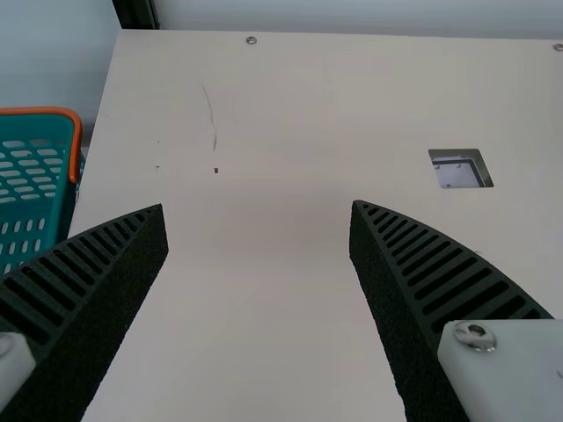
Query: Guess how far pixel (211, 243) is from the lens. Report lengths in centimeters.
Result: 30.3 centimetres
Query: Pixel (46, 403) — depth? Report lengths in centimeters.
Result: 6.9 centimetres
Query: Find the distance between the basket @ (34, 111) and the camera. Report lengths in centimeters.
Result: 40.1 centimetres
